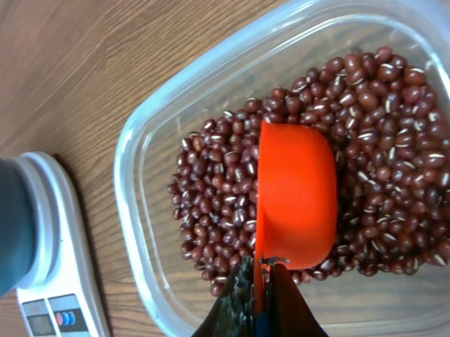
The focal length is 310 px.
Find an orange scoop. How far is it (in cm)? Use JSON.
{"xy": [297, 202], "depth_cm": 11.4}
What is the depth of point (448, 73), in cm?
13.6
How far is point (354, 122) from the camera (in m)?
0.12
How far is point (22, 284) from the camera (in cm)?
30.4
